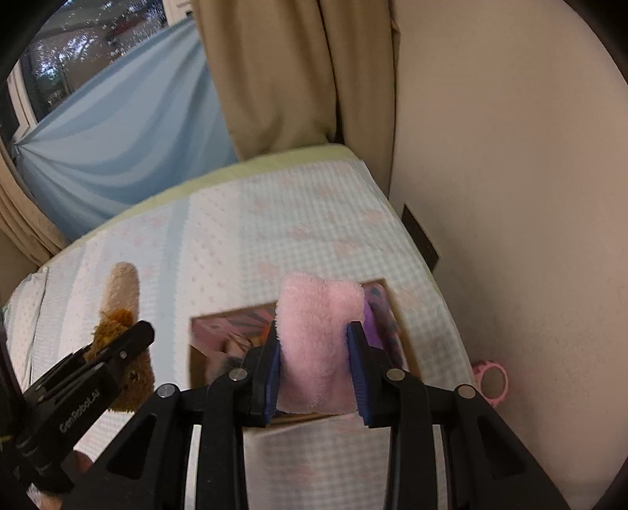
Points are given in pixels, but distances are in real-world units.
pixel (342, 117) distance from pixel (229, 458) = 818 millimetres
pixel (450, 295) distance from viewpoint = 611 millimetres
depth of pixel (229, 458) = 43 millimetres
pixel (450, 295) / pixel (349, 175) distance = 437 millimetres
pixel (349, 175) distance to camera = 608 millimetres
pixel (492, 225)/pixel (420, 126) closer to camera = pixel (492, 225)
